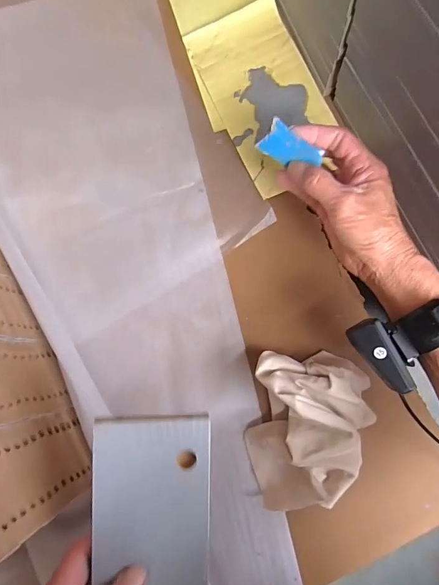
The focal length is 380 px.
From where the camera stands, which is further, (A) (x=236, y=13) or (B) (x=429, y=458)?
(A) (x=236, y=13)

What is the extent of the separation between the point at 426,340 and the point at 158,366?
27.5 cm

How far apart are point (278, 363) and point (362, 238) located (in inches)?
5.91

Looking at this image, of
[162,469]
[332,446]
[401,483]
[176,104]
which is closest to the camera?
[162,469]

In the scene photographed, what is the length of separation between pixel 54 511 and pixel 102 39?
1.797 feet

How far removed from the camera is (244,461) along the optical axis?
410mm

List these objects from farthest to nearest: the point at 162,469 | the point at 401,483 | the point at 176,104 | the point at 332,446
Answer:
1. the point at 176,104
2. the point at 401,483
3. the point at 332,446
4. the point at 162,469

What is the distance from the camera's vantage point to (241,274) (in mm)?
447

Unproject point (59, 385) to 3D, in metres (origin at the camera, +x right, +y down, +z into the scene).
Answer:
(-0.174, 0.101, 0.415)

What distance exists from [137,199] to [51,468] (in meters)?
0.303

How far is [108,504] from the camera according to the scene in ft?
0.854

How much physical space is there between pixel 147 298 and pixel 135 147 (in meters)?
0.195

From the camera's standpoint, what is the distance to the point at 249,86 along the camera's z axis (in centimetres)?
46.8

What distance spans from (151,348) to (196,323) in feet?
0.196

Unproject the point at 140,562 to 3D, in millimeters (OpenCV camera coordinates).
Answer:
(-55, 189, 265)

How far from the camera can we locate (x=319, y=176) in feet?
1.074

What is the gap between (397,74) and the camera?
33.4 centimetres

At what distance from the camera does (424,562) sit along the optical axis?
1.643ft

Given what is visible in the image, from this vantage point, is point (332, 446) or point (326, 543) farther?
point (326, 543)

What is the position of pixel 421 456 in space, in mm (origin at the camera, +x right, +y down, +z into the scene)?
(210, 171, 390)

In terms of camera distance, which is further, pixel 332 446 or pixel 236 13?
pixel 236 13

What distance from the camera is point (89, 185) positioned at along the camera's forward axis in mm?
478

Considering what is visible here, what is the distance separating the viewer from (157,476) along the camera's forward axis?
0.268m
